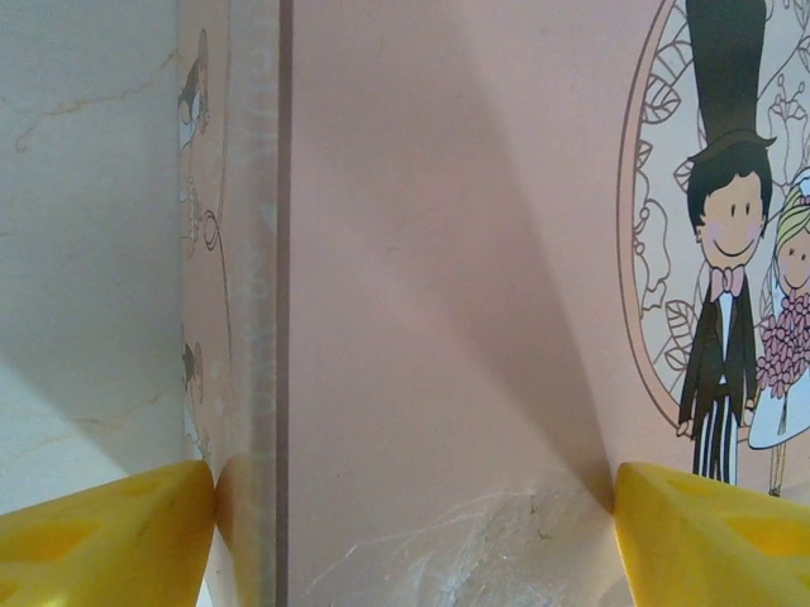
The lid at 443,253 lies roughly 4.7 cm from the fingertips.
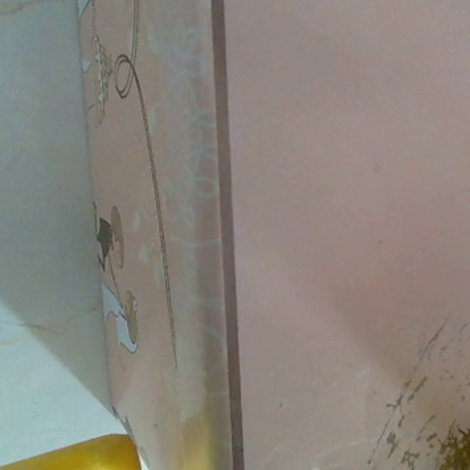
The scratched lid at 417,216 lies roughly 4.8 cm from the fingertips.
